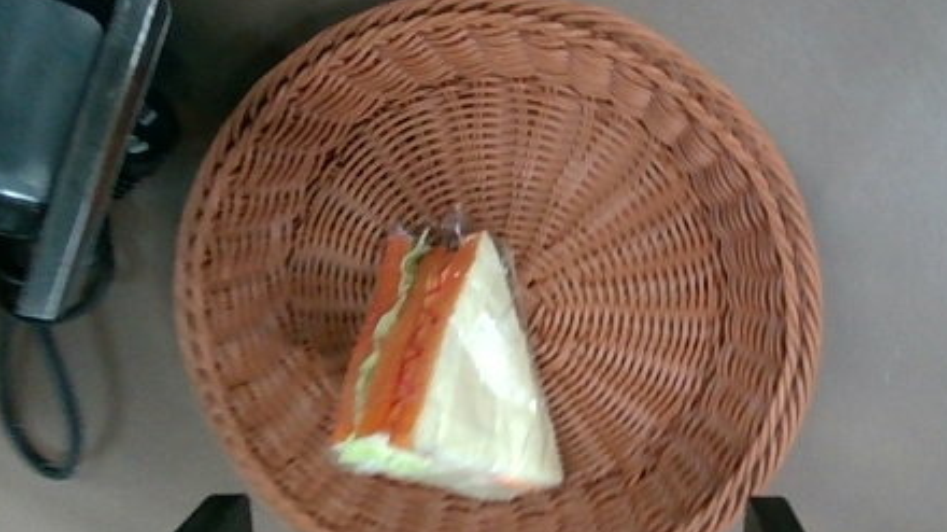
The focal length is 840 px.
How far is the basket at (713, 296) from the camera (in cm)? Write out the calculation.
Physical span: about 28.6 cm
Opposite edges: (299, 528), (698, 68)
Apparent span = sqrt((698 - 299)^2 + (528 - 68)^2) = 609 px
Distance from the camera = focal length * physical span / apparent span = 840 * 28.6 / 609 = 39.4 cm
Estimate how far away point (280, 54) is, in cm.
40.4
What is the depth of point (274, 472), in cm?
40.6
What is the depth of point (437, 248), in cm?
39.3
